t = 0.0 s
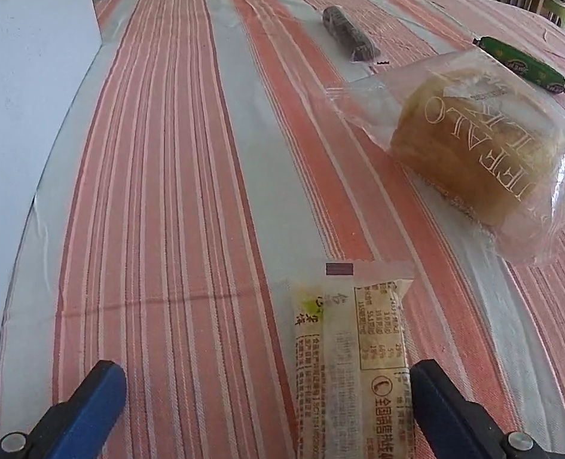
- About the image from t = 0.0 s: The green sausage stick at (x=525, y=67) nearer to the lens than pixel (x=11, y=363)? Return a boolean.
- False
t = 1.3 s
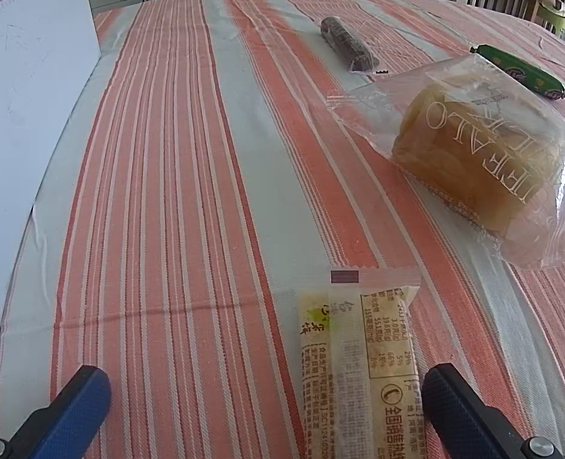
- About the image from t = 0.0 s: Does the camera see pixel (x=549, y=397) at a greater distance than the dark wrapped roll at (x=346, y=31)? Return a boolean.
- False
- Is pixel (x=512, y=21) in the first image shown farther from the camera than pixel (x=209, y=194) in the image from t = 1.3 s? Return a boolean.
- True
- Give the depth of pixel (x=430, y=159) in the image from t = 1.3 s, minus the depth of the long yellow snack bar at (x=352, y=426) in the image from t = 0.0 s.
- 2.6 inches.
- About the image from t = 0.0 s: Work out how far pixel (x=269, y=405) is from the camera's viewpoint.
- 4.2 inches.
